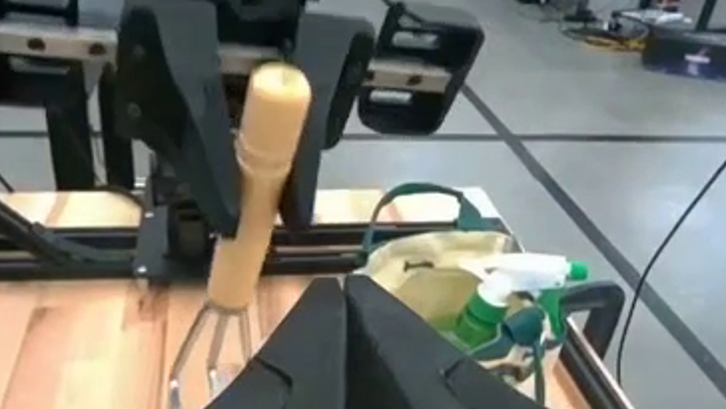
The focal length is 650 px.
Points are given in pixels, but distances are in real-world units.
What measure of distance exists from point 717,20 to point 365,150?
143.43 inches

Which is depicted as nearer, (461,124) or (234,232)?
(234,232)

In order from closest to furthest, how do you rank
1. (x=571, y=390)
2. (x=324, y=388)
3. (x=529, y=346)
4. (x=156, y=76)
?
1. (x=324, y=388)
2. (x=156, y=76)
3. (x=529, y=346)
4. (x=571, y=390)

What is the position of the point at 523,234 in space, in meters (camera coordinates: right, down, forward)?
(0.581, 0.109, 2.479)

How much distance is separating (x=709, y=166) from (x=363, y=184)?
5.313ft

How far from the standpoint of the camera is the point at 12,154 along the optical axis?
251.4 centimetres

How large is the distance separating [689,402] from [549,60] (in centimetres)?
272.6

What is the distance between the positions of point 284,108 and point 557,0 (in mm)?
5616

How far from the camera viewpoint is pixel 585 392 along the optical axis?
0.633 metres

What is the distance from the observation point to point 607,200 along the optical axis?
9.007ft

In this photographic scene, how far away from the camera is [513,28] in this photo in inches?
185.28

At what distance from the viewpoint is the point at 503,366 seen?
0.494m

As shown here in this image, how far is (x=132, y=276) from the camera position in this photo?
68.6cm

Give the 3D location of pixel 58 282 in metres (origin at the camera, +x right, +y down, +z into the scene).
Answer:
(-0.331, 0.085, 0.668)

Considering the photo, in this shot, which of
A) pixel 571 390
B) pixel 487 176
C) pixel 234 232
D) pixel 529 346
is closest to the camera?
pixel 234 232

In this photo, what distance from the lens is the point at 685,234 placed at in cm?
261.2

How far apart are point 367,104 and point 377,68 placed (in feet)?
0.081

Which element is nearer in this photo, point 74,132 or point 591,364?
point 591,364

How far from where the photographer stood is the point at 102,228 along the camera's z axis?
0.726 meters

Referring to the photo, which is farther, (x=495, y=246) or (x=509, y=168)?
(x=509, y=168)

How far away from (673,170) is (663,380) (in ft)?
4.630

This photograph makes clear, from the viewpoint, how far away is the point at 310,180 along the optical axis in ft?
0.638

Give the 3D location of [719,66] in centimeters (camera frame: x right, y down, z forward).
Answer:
(208.9, -82.0, 409.3)
